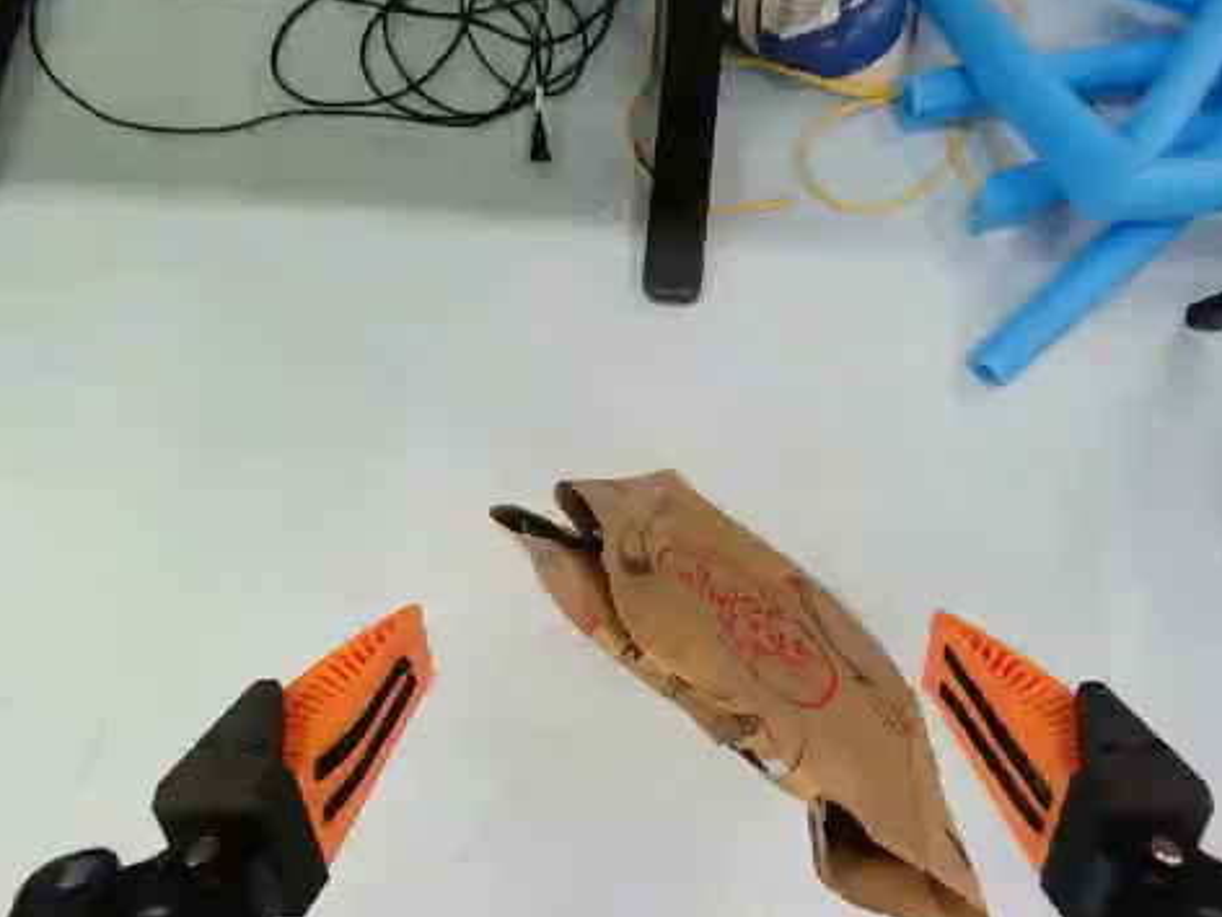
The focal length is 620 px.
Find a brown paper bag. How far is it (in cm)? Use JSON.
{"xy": [715, 617], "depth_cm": 44.2}
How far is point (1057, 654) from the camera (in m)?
0.700
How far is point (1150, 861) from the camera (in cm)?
10.2
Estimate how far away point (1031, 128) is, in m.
0.656
